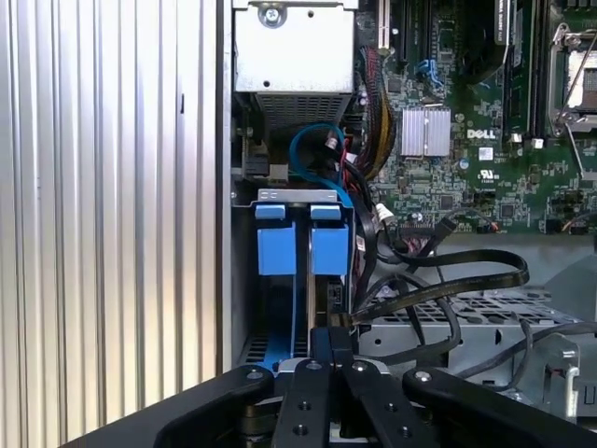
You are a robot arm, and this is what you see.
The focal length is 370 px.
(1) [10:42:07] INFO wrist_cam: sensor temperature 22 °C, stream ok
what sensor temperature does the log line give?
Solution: 22 °c
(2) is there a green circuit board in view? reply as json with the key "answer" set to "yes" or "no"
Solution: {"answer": "yes"}
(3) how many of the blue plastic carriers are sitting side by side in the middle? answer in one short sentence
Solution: there are two blue carriers side by side.
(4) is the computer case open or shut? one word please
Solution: open
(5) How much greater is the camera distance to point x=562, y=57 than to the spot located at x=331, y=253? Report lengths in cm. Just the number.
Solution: 12.8
